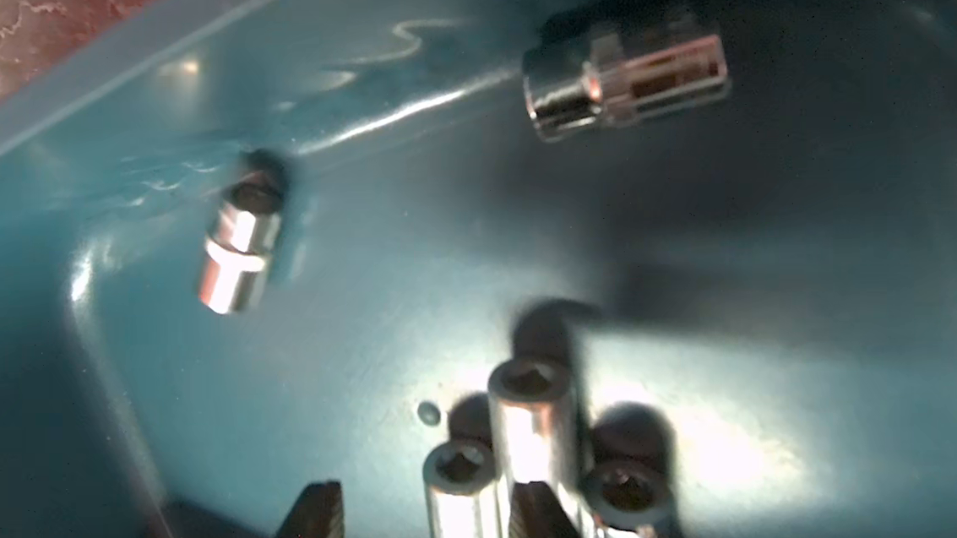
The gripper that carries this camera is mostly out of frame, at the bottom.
Side offset from my fingertips to the small socket at x=458, y=472, in cm? Answer in a sentence. Relative to the jaws, the side-to-side position of the small socket at x=458, y=472 is 0.8 centimeters right.
Is the gripper going to be short of the small socket at x=458, y=472 even after moving 5 centimeters in the direction it points? no
